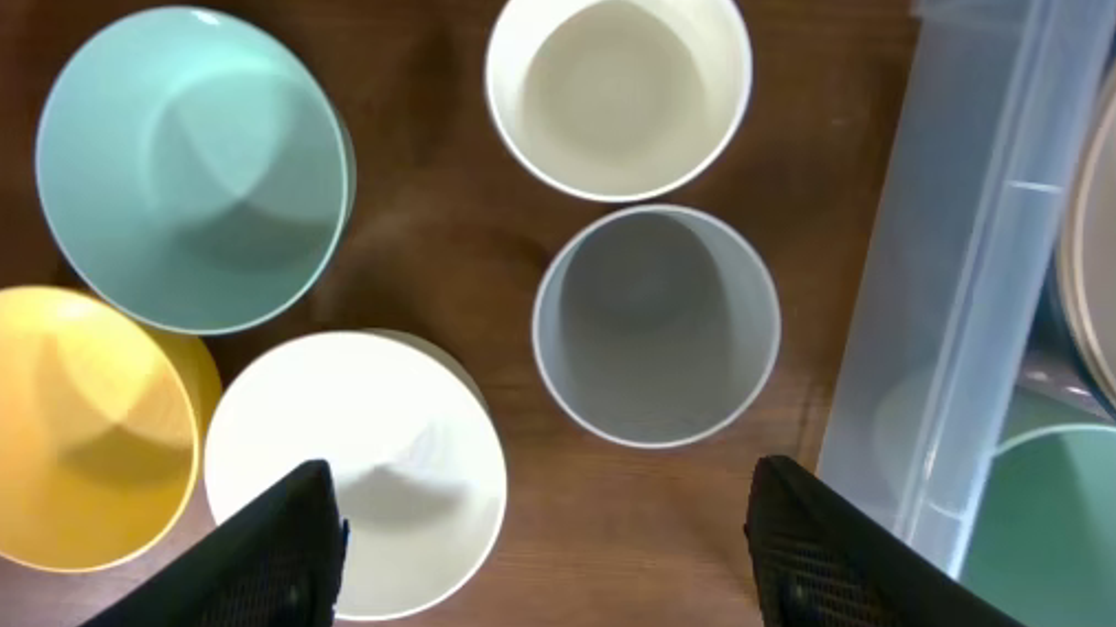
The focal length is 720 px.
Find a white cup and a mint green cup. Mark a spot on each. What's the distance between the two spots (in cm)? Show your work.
White cup: pixel (621, 45), depth ≈ 27.9 cm
Mint green cup: pixel (194, 155), depth ≈ 30.5 cm
Difference in the image plane ≈ 18.5 cm
Depth difference = 30.5 - 27.9 = 2.6 cm
Total distance = √(difference in the image plane² + depth difference²) = √(18.5² + 2.6²) = 18.7 cm
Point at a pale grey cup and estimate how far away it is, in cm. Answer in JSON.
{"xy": [654, 322], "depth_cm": 30.6}
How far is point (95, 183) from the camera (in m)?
0.284
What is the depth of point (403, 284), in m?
0.313
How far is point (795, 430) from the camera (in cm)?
31.3
